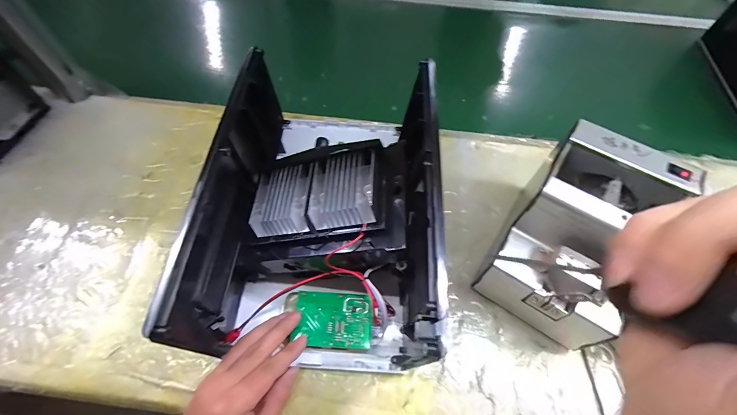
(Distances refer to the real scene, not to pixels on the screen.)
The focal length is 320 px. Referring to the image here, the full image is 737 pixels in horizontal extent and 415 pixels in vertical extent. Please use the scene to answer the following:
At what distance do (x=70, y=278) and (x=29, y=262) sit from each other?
0.187ft

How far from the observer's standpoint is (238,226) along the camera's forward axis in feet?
1.170

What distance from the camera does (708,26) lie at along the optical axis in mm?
675

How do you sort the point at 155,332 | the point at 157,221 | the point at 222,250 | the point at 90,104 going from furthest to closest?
the point at 90,104, the point at 157,221, the point at 222,250, the point at 155,332

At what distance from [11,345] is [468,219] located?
0.535 metres

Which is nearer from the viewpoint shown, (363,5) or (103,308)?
(103,308)

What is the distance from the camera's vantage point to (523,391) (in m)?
0.336

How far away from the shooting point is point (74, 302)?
0.359m

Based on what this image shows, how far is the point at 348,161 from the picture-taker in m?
0.331

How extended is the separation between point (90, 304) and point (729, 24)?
3.816ft

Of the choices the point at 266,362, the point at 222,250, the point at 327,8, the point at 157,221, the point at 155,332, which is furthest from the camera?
the point at 327,8

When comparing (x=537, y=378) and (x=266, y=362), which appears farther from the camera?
(x=537, y=378)

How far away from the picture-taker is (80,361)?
1.075 ft

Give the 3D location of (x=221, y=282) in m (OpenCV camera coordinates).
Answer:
(-0.150, 0.077, 0.328)

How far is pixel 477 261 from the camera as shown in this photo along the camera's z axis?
399mm

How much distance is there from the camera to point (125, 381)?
0.322 meters

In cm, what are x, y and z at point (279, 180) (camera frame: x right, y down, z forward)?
(-9.8, -3.0, 35.4)

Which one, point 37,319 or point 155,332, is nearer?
point 155,332

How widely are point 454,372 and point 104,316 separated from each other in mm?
386

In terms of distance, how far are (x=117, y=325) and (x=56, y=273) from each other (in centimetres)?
11.6

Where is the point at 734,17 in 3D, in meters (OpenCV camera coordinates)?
(0.716, -0.372, 0.629)

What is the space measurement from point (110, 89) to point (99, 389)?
471 mm

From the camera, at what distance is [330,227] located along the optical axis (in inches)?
12.59
